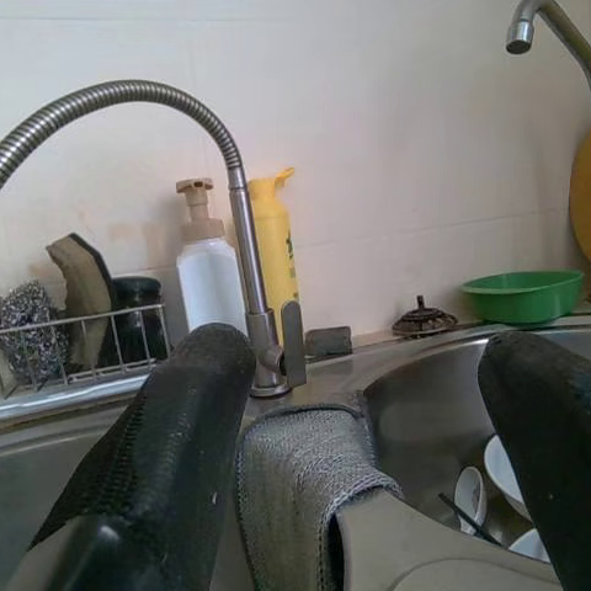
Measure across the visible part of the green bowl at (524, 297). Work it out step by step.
Physical size ≈ 12.1 cm
Edge pixels: (469, 297), (579, 297)
Apparent size = 579 - 469 = 110 px
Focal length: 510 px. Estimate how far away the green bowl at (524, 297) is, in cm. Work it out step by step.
Distance from the camera = focal length * physical size / apparent size = 510 * 12.1 / 110 = 56.1 cm
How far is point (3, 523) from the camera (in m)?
0.377
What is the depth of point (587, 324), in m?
0.540
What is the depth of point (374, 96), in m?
0.585
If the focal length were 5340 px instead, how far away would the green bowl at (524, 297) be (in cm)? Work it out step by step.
Distance from the camera = focal length * physical size / apparent size = 5340 * 12.1 / 110 = 587.4 cm
